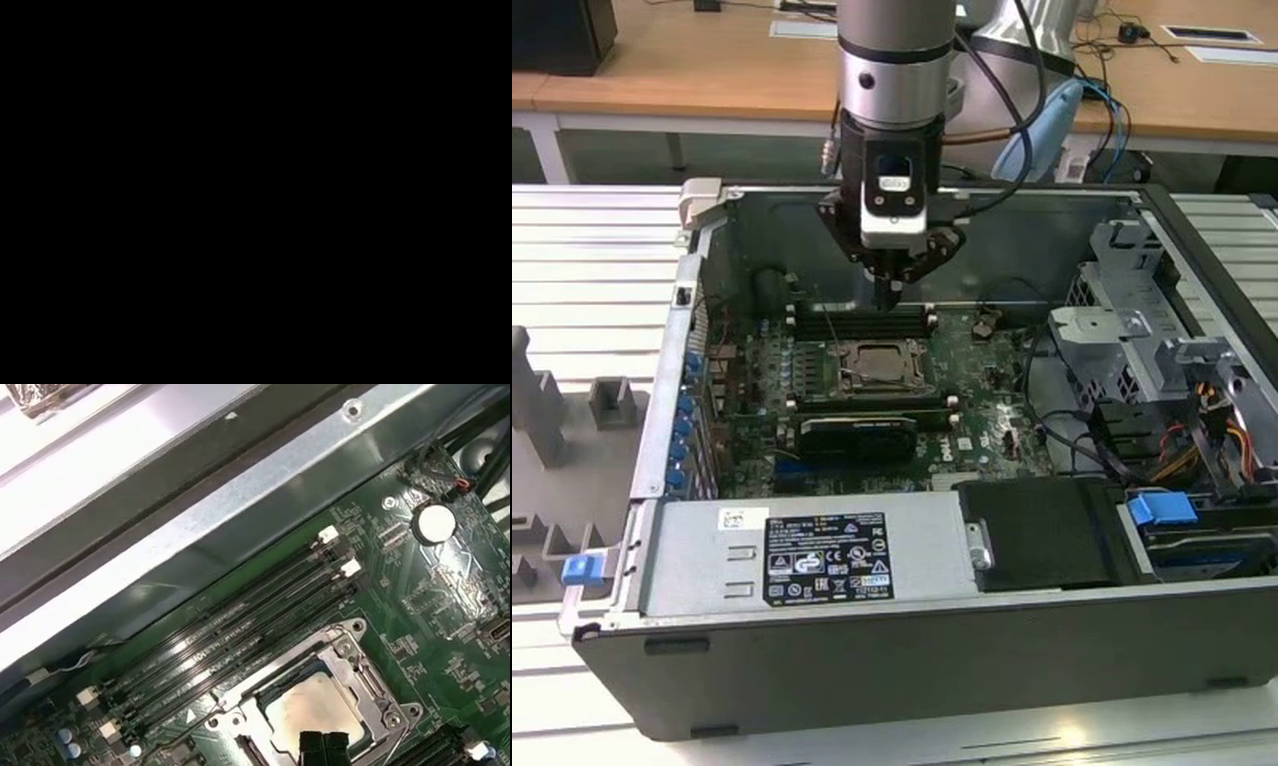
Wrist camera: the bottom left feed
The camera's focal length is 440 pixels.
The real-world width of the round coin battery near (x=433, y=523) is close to 2.4cm.
